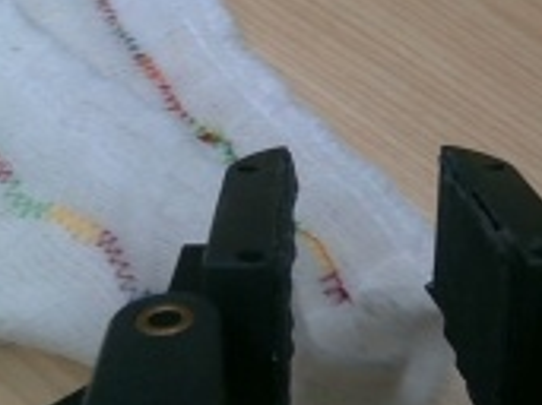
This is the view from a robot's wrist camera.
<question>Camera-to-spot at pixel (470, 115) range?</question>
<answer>178 mm</answer>
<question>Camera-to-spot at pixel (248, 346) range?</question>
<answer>73 mm</answer>
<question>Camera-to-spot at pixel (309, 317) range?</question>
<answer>119 mm</answer>
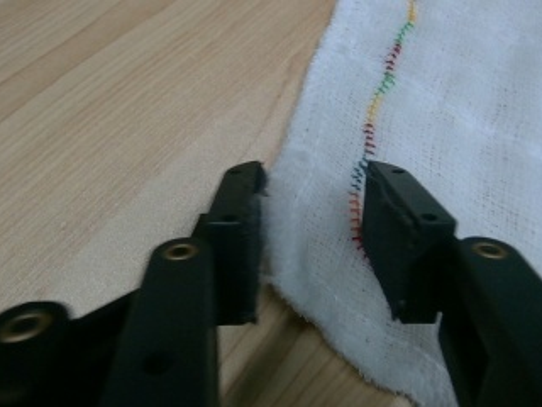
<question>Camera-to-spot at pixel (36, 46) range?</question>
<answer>139 mm</answer>
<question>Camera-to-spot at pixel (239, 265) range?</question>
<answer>77 mm</answer>
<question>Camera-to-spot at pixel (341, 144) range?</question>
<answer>121 mm</answer>
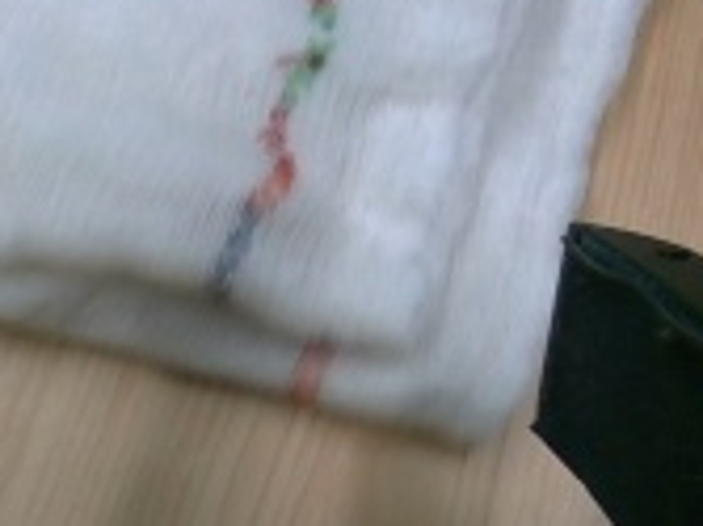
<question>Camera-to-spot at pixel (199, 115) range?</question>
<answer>131 mm</answer>
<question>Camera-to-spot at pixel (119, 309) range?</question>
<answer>130 mm</answer>
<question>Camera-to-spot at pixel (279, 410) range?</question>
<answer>136 mm</answer>
